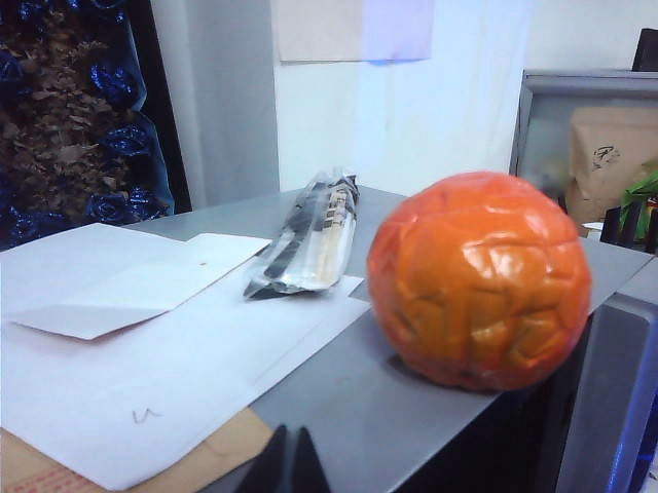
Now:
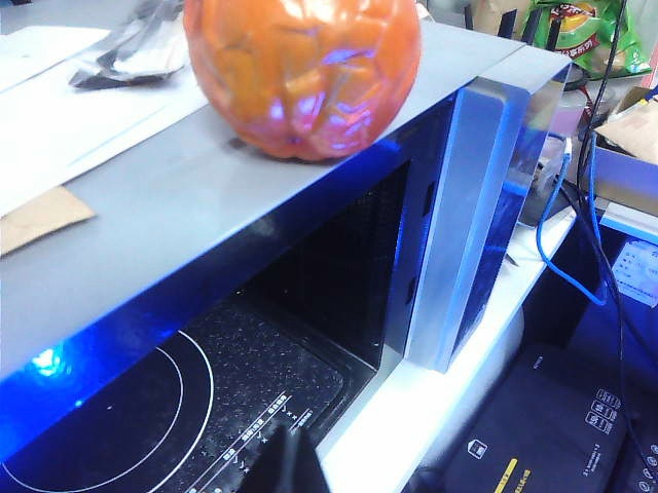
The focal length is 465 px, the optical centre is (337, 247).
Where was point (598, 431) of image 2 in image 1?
out of view
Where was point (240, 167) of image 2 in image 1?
[405, 393]
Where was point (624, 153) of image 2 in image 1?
out of view
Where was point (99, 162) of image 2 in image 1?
[277, 381]
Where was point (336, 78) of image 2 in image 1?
[521, 329]
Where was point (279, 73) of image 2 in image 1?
[467, 324]
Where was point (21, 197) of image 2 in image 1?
[216, 419]
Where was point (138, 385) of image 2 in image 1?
out of view
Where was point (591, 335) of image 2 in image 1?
out of view
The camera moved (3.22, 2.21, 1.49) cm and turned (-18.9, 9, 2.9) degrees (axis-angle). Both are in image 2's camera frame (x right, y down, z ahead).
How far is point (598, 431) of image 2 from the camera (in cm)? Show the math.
Same point in image 1: out of view, so can't triangulate
Estimated depth ≈ 63.3 cm
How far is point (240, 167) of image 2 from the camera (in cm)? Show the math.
Same point in image 1: (405, 393)
Lens distortion: small
Corrected for the turn = (405, 393) rotated by (18.9, -9, -2.9) degrees = (333, 233)
Shift in x = 333 - 240 = 93 px
Pixels from centre = 333 - 337 = -4 px
Depth = (focal length · move right - pixels from centre · move ahead) / shift = (465 · 3.22 - (-4) · 1.49) / 93 = (1497.3 - (-5.96)) / 93 = 1503.26 / 93 = 16.2 cm
